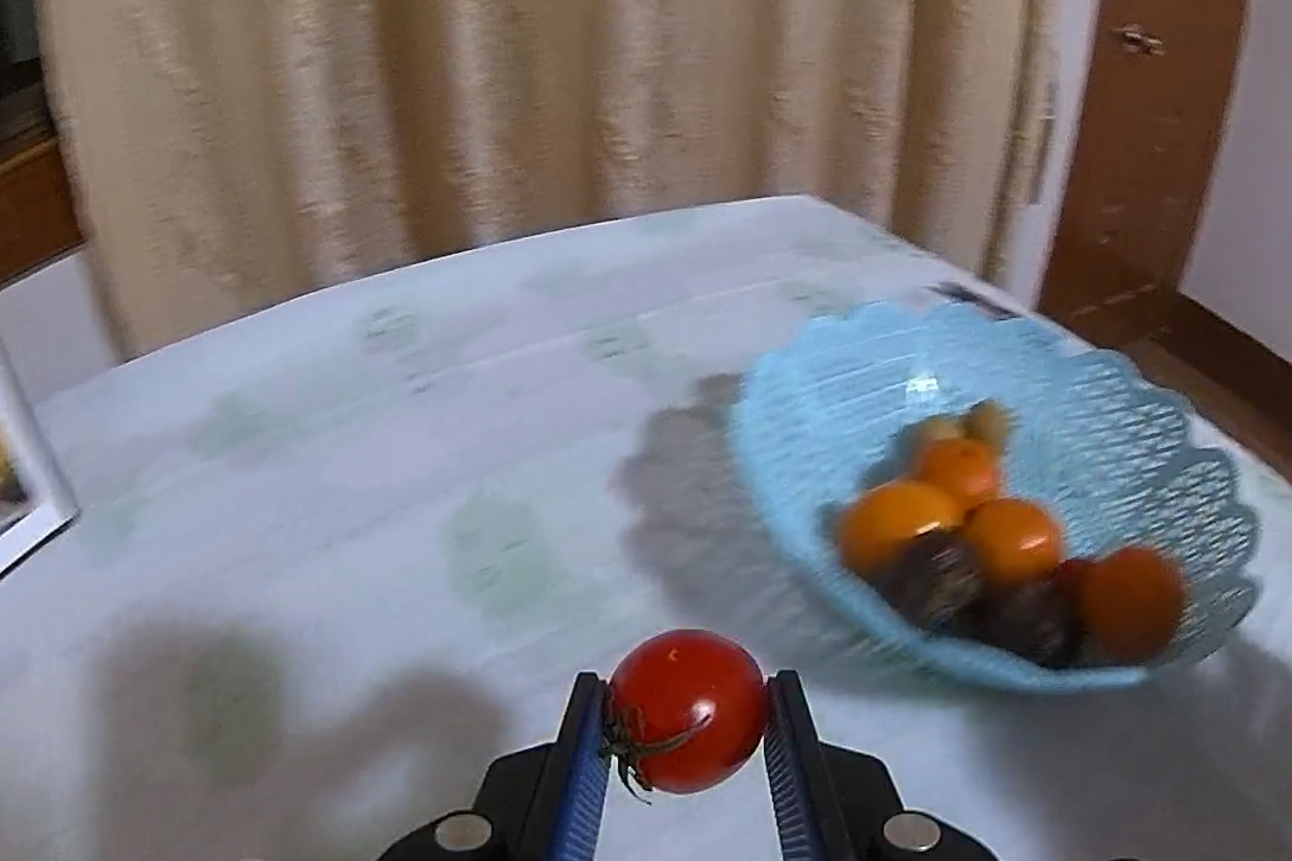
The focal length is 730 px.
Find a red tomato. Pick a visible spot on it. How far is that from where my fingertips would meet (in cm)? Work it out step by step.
Where the fingertips would meet: at (684, 698), depth ≈ 13.1 cm
Red tomato: at (692, 710), depth ≈ 10.8 cm
Ahead = object depth - fingertip depth = 10.8 - 13.1 = -2.3 cm
Right of the fingertips ≈ 0.1 cm
Down from the fingertips ≈ -0.4 cm
Total distance = √(ahead² + right² + down²) = √((-2.3)² + 0.1² + (-0.4)²) = 2.3 cm
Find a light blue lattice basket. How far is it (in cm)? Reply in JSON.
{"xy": [1146, 402], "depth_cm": 28.8}
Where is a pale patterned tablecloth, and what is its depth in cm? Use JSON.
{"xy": [339, 497], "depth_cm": 30.4}
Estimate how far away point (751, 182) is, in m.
0.814
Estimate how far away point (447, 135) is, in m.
0.549
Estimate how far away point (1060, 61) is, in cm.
106.1
